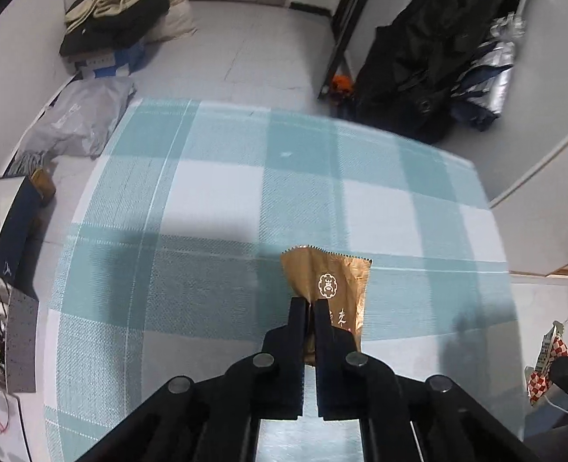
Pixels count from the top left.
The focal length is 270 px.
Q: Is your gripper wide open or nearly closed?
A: Nearly closed.
Q: Find the distance between pixel (328, 69) and the camera.
A: About 85.4 cm
Q: If I'm looking through this camera, how far away is the brown snack wrapper near (330, 284)?
A: About 12.8 cm
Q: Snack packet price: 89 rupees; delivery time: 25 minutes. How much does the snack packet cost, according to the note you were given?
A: 89 rupees.
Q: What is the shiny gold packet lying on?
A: The gold packet is on the teal and white checked surface.
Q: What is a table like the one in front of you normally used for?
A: It is normally used for putting things on, such as food or work items.
